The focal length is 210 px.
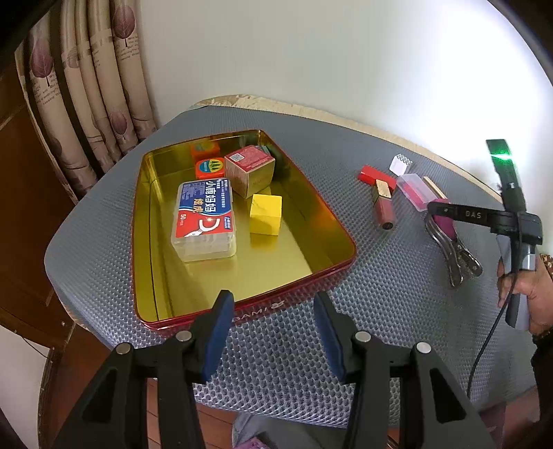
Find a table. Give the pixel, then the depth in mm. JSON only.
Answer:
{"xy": [288, 357], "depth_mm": 169}

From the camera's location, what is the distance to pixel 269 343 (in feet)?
0.578

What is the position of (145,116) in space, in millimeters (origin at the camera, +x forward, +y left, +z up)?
(563, 451, 427)

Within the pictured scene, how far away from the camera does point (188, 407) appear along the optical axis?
0.043 meters

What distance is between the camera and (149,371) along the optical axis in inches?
2.40

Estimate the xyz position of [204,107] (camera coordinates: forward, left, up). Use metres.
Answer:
(0.478, 0.187, 0.352)

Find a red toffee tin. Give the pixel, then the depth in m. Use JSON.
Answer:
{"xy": [332, 273], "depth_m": 0.168}

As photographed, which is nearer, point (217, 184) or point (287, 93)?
point (217, 184)

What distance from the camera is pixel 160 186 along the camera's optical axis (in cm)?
28.2

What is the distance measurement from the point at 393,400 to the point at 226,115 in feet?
1.919

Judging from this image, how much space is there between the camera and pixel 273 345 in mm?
176

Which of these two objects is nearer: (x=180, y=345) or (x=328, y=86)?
(x=180, y=345)

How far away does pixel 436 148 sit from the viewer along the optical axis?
400 millimetres

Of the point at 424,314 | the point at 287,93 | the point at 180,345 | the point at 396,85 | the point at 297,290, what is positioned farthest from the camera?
the point at 287,93

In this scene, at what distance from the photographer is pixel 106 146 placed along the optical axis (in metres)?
0.494

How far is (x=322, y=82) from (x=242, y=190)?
385 millimetres

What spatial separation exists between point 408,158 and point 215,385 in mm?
529

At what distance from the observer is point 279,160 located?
0.267 m

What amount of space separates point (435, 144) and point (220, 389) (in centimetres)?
64.4
